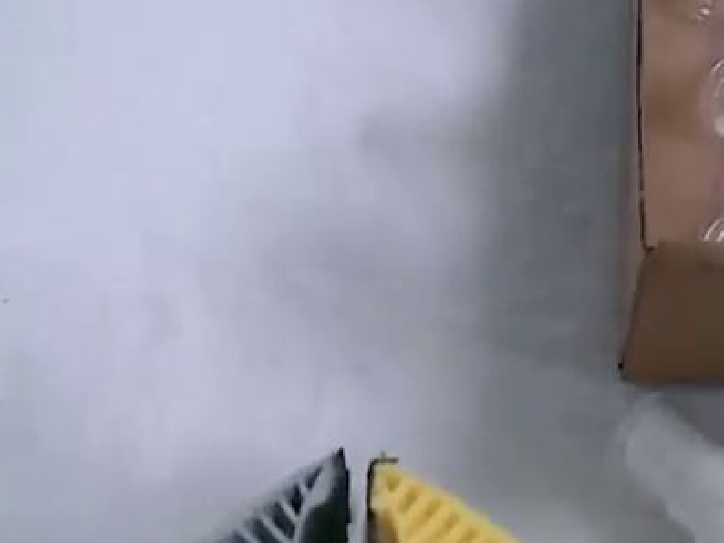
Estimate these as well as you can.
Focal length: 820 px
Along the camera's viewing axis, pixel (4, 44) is 256 mm out.
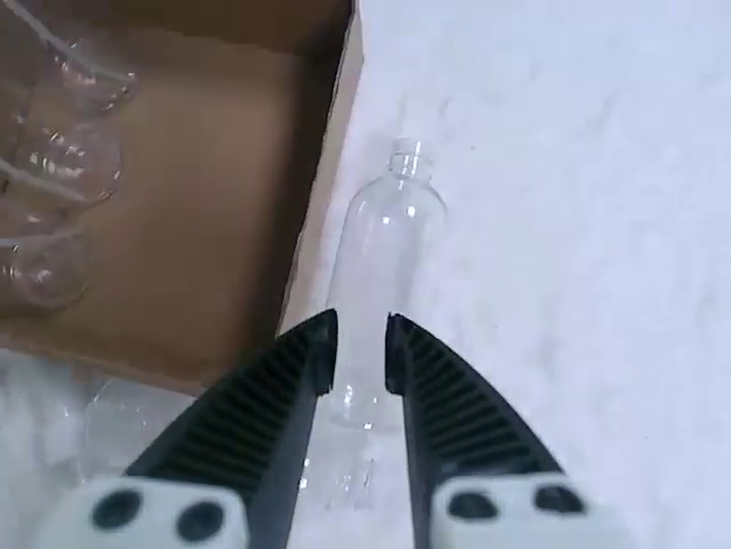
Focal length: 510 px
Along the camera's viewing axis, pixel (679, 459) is 211 mm out.
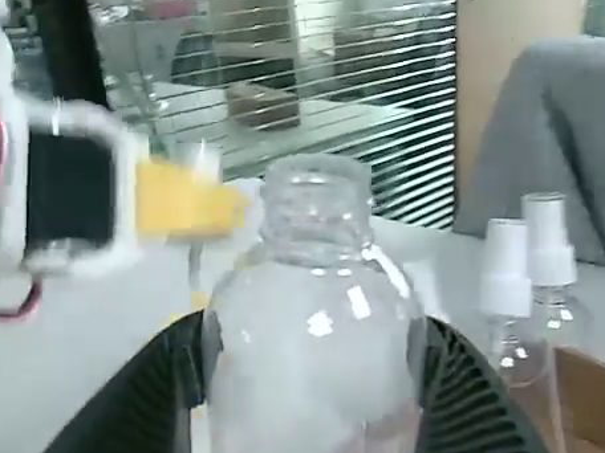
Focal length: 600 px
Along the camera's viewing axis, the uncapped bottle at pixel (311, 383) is 115 mm out.
